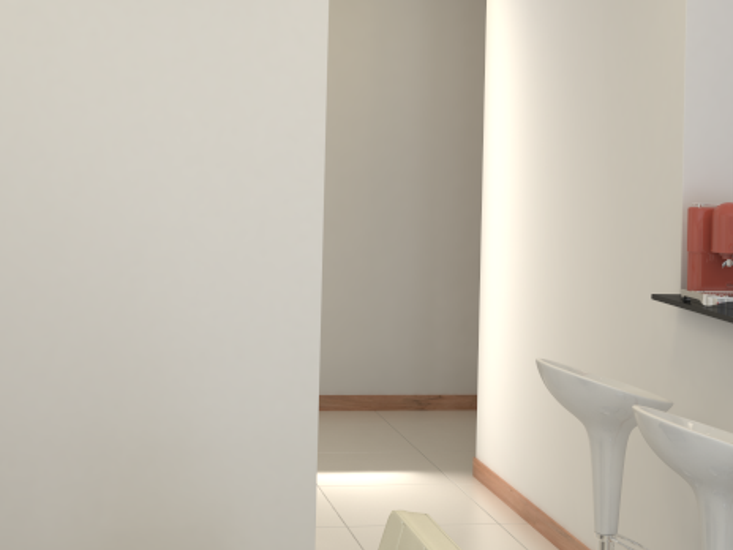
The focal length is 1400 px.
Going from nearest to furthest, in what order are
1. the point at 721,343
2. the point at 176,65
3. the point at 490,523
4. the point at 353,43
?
the point at 721,343 < the point at 176,65 < the point at 490,523 < the point at 353,43

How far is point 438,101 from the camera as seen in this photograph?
29.0ft

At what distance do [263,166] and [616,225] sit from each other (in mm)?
1413

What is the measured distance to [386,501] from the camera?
6819 mm

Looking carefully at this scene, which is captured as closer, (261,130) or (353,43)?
(261,130)

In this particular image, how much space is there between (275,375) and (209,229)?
598 mm

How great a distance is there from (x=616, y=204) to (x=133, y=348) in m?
1.94

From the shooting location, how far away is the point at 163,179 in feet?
16.8

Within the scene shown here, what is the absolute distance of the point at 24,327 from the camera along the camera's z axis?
507cm

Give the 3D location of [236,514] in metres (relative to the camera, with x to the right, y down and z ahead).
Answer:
(-0.49, 0.88, 5.31)

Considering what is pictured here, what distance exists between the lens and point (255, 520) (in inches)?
210

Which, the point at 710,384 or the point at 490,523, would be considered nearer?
the point at 710,384

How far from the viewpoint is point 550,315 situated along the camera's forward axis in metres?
6.27

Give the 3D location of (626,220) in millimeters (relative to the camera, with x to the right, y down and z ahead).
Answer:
(991, -214, 5441)

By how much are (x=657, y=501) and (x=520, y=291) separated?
1.65 meters

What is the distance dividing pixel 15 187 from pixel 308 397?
1.34 meters

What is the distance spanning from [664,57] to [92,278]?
2.23 meters

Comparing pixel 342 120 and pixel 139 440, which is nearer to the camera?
pixel 139 440

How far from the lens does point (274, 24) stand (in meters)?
5.15

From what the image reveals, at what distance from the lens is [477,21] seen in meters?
8.86

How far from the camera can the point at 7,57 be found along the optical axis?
4949mm

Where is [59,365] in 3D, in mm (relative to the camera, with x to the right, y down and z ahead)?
(-1120, 330, 5110)

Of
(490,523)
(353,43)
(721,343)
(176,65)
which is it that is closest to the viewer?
(721,343)
